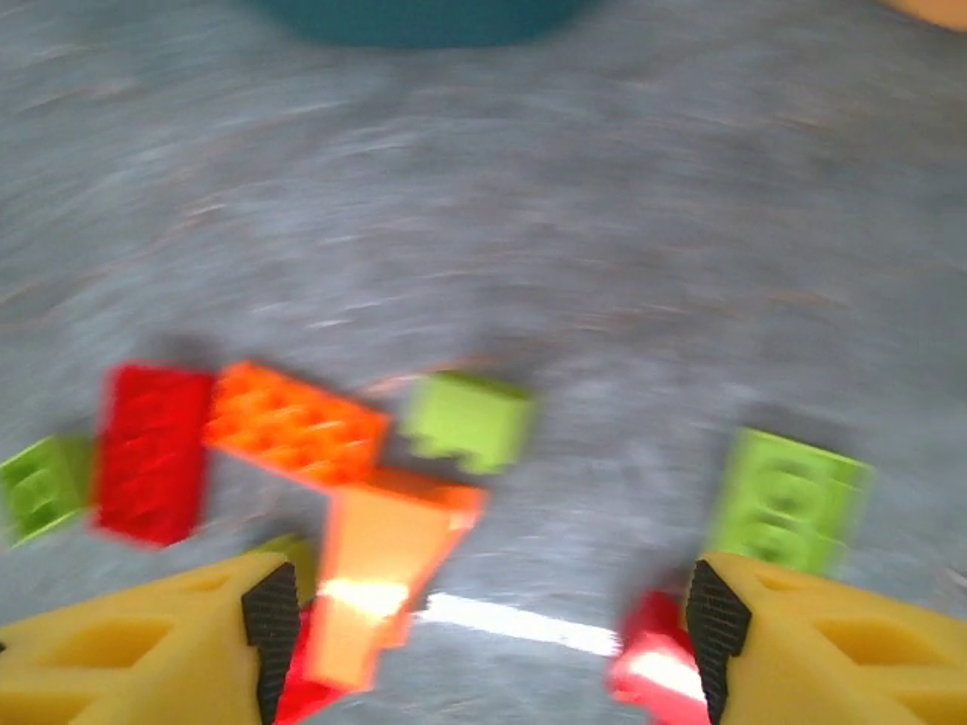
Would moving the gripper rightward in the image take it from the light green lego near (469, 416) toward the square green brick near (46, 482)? no
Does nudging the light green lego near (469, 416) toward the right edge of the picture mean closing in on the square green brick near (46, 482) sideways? no
